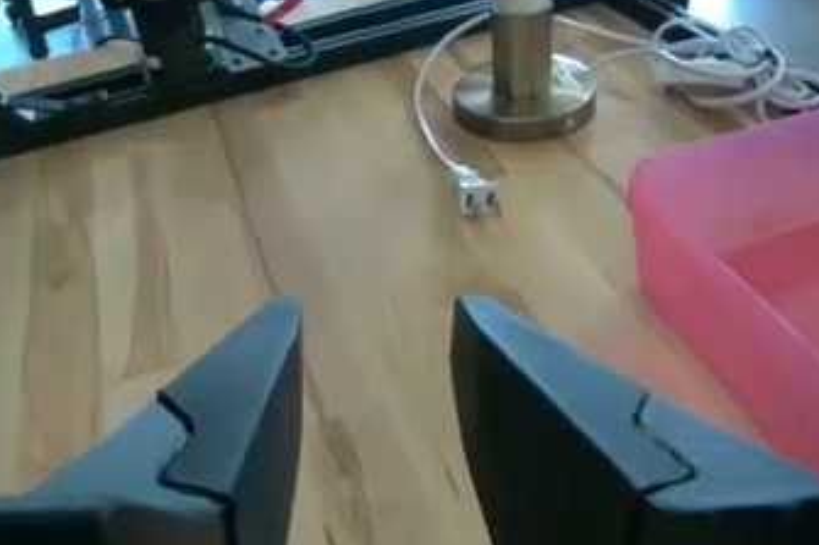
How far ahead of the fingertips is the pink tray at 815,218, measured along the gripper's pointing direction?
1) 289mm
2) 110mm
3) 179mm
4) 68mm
1
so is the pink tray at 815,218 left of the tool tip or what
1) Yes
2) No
2
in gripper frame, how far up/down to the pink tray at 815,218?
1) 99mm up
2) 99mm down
2
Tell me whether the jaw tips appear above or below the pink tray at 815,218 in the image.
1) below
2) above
1
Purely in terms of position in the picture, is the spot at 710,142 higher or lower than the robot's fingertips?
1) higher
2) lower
1
